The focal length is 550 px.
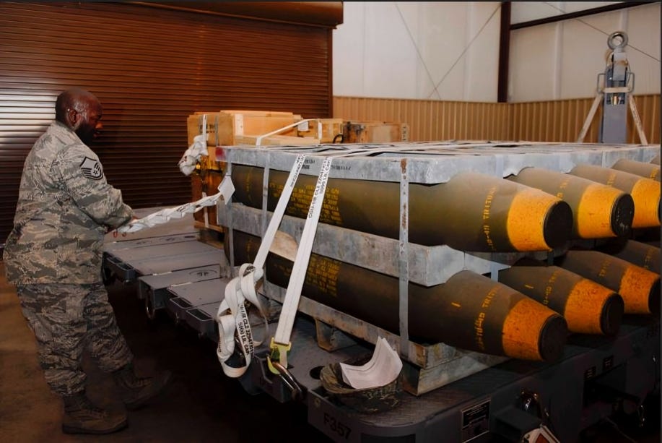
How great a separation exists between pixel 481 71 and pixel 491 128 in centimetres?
146

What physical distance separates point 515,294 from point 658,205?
0.84 metres

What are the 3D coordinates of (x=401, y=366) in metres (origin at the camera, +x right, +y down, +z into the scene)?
(0.25, 0.51, 1.94)

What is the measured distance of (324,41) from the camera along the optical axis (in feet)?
33.1

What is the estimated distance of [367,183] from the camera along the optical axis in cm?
234

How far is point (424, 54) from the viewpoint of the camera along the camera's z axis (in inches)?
491

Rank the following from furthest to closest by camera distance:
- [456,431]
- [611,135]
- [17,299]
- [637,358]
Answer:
1. [611,135]
2. [17,299]
3. [637,358]
4. [456,431]

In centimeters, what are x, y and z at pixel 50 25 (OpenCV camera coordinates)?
(-395, -275, 773)

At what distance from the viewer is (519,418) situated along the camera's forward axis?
7.04ft

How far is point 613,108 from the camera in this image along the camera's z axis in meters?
8.01

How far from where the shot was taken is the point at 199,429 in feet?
11.0

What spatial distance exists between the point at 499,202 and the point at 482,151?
89 centimetres

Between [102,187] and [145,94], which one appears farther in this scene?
[145,94]

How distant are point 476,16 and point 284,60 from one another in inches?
235

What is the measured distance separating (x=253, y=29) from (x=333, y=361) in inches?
316

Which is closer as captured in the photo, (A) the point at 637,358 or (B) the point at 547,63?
(A) the point at 637,358

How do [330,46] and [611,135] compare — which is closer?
[611,135]

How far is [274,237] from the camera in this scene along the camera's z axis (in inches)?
110

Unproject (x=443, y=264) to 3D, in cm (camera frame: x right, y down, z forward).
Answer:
(42, 16, 207)

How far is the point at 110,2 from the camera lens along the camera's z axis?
26.5 ft

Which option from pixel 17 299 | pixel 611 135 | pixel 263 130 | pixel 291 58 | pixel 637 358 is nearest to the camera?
pixel 637 358

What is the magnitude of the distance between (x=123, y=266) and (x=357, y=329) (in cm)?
242

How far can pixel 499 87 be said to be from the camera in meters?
14.0
